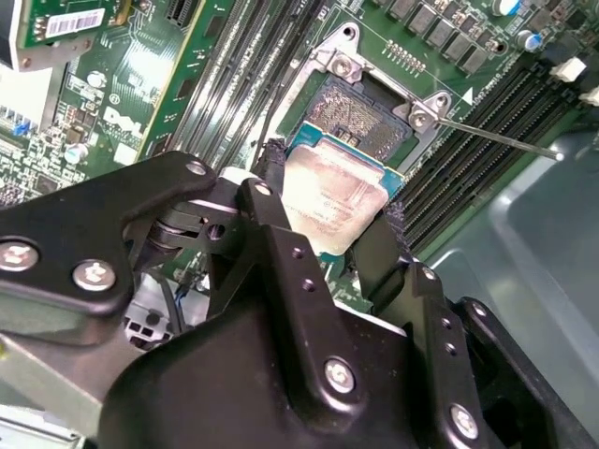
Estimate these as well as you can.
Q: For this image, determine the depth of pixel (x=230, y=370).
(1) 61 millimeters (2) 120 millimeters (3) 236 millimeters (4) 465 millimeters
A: (1)
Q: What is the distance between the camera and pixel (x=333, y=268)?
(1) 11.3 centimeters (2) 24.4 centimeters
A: (2)
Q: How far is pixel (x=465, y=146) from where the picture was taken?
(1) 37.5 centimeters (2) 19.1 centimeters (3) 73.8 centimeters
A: (2)
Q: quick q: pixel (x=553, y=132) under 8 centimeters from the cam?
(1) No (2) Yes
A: (1)
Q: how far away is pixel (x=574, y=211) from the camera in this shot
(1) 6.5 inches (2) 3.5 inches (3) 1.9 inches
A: (1)
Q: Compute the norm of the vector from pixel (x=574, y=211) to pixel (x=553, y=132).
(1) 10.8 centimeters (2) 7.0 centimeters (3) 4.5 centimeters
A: (3)
